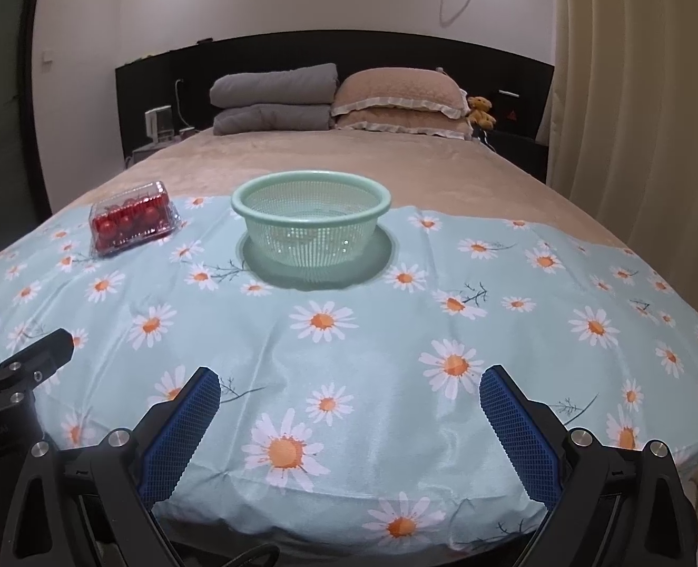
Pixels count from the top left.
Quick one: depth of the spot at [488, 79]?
Approximately 61.5 in.

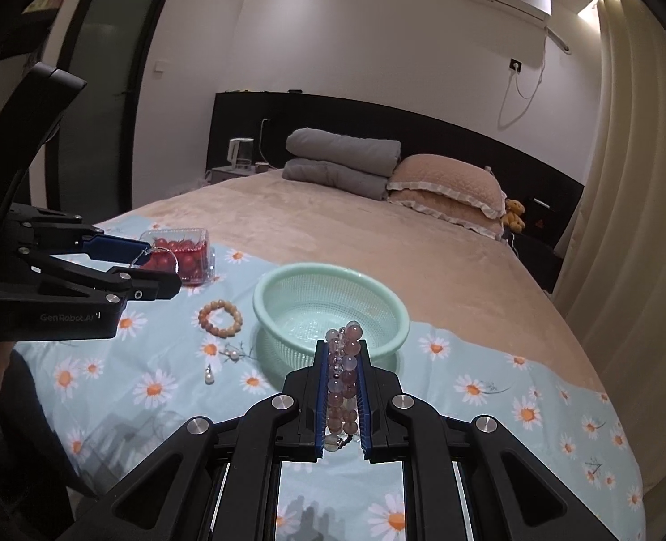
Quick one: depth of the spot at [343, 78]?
Approximately 65.3 in.

